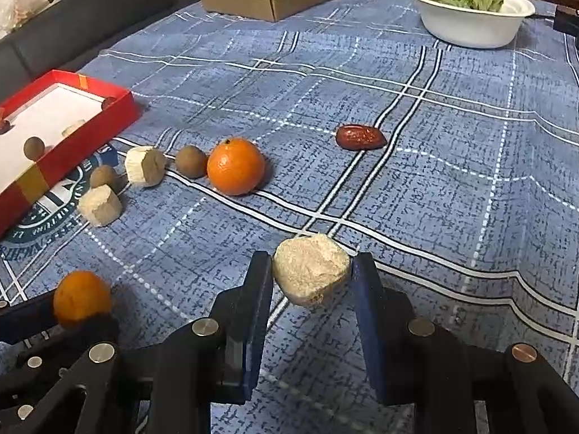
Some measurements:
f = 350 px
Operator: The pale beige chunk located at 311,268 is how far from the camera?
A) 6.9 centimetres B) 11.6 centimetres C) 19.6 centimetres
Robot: B)
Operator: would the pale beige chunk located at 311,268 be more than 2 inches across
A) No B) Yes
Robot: A)
